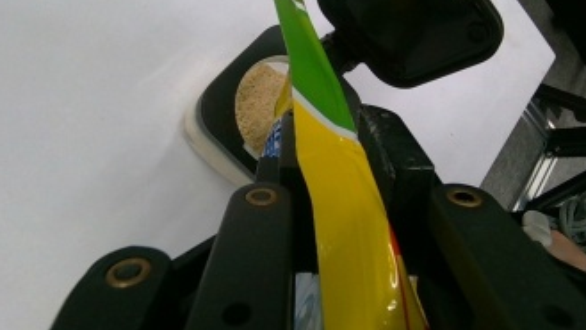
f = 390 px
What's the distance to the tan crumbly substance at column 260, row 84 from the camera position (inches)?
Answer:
approximately 7.7 in
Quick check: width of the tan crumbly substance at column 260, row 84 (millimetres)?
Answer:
approximately 20 mm
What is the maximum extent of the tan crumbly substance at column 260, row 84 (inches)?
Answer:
approximately 1.6 in
